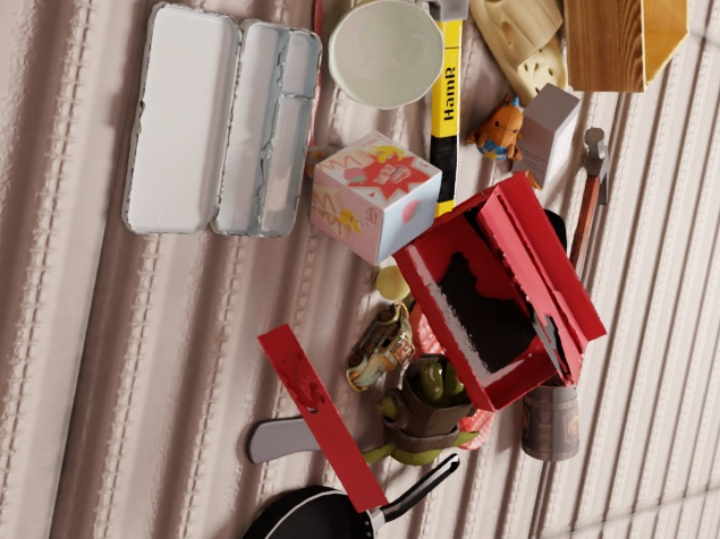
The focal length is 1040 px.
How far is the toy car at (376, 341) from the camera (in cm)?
116.7
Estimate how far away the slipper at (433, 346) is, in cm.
127.6
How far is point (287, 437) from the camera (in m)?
1.100
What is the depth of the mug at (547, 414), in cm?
144.4
